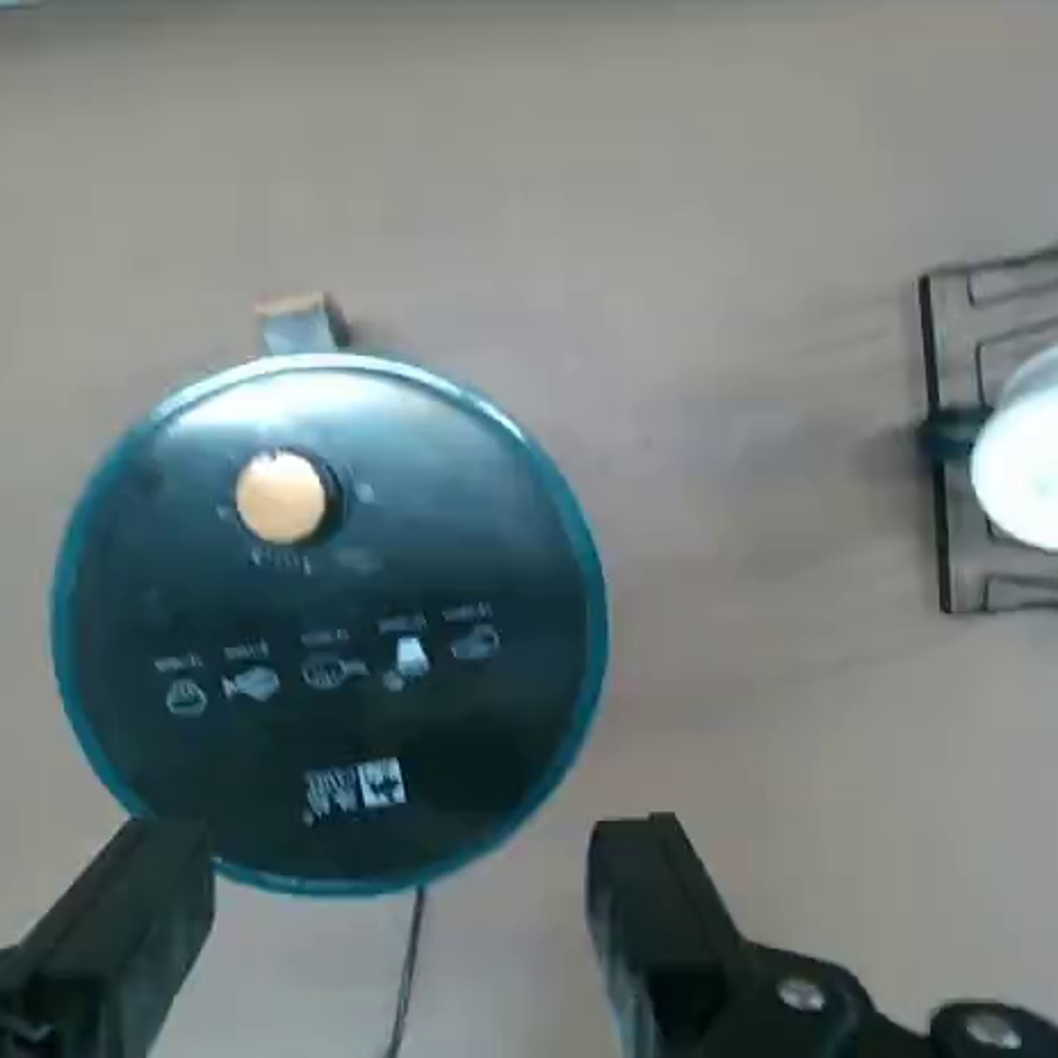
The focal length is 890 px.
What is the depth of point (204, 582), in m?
0.33
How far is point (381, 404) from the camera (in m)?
0.32
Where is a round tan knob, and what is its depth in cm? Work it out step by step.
Position in the image: (281, 495)
Edges: (249, 464), (315, 530)
Span in pixels = √((315 - 249)² + (530 - 464)²) = 93 px
True span ≈ 3.2 cm
Distance from the camera = focal length × true span / span in pixels = 890 × 3.2 / 93 = 30.6 cm
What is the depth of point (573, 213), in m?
0.57
